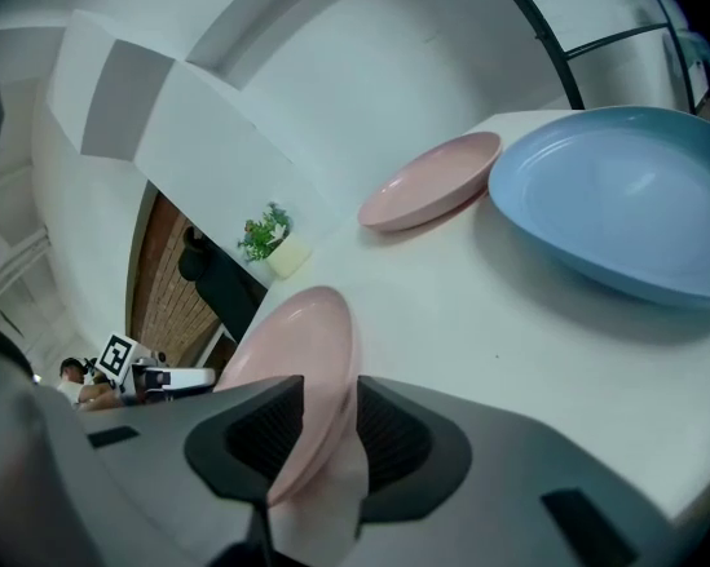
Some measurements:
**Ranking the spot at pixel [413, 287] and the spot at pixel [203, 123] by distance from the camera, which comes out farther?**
the spot at pixel [203, 123]

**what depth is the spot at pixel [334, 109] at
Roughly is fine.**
about 0.48 meters

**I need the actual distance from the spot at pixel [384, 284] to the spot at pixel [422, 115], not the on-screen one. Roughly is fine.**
about 0.64 meters

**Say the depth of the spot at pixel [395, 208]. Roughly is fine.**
about 0.33 meters

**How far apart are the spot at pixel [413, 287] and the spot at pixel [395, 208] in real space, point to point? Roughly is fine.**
about 0.20 meters

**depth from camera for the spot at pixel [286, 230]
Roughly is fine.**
about 0.50 meters

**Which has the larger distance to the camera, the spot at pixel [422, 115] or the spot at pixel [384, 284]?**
the spot at pixel [422, 115]

